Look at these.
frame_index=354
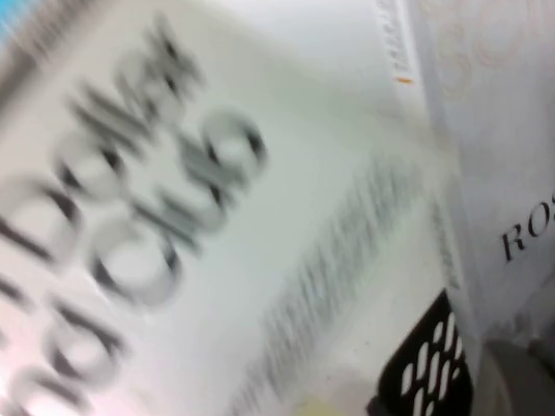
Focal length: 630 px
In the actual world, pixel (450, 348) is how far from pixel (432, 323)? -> Around 3.2cm.
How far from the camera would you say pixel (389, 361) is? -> Estimated at 27.0cm.
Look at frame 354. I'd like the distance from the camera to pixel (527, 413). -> Looks like 8.7cm.
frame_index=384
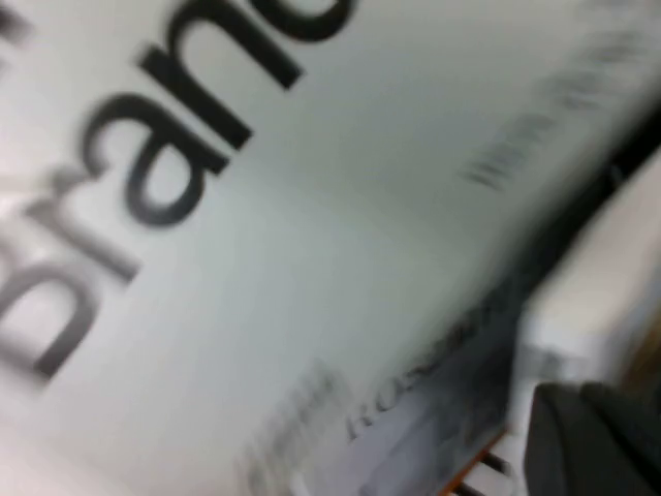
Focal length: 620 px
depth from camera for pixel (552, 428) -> 10.1cm.
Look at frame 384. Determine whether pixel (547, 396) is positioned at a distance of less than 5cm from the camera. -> no
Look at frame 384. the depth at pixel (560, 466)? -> About 9.0cm.
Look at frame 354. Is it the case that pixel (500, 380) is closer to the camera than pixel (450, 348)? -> yes
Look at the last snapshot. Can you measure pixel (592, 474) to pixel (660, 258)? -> 4.6cm or so.
